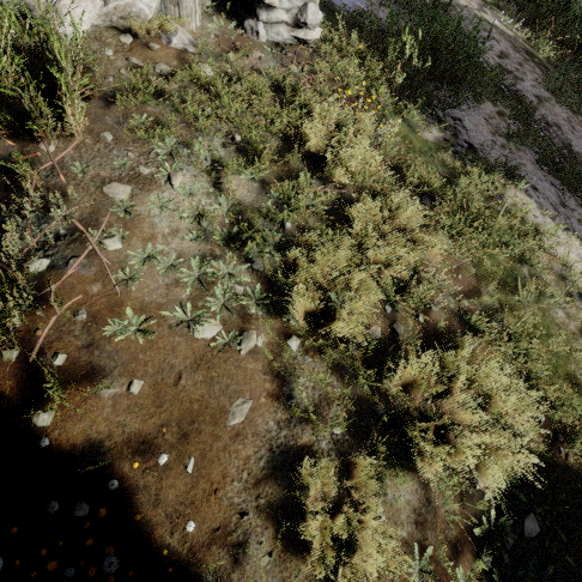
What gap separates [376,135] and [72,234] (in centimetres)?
269

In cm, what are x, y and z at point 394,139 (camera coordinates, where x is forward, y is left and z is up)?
(373, -104, 153)

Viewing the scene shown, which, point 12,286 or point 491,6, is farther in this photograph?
point 491,6

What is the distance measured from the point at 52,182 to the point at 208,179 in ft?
3.27

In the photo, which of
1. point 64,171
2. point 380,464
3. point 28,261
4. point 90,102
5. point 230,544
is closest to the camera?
point 230,544

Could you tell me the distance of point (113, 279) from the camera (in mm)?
2206

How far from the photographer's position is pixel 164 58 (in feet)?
10.6

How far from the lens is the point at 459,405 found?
2.40 metres

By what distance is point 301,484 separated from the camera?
203 cm

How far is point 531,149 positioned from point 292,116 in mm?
2993

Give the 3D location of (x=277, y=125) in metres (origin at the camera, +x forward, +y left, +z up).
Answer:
(3.10, 0.11, 1.39)

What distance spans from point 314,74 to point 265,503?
3800 mm

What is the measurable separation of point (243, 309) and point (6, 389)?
124 centimetres

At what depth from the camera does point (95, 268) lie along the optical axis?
2.25 meters

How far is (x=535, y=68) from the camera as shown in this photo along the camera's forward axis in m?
5.55

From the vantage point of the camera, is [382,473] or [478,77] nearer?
[382,473]

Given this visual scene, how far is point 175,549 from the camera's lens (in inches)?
71.2

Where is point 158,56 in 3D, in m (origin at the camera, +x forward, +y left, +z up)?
(3.21, 1.15, 2.05)

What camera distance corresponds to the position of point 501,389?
2.43 metres

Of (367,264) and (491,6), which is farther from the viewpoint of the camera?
(491,6)

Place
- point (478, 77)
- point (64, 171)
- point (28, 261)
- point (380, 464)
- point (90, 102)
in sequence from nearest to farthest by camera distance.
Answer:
point (28, 261) < point (380, 464) < point (64, 171) < point (90, 102) < point (478, 77)

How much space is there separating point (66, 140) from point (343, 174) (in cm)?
205

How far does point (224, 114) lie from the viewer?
308 centimetres
